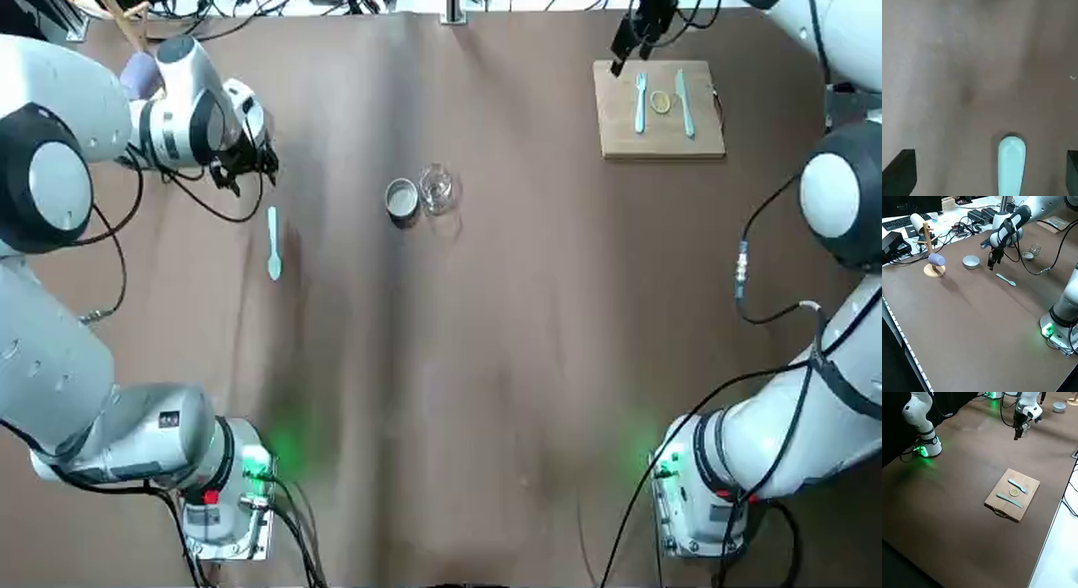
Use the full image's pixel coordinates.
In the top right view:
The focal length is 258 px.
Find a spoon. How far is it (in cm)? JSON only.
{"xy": [1010, 180], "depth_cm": 20.8}
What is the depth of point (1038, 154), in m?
0.209
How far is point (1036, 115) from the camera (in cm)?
20.3
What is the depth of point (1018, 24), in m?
0.190
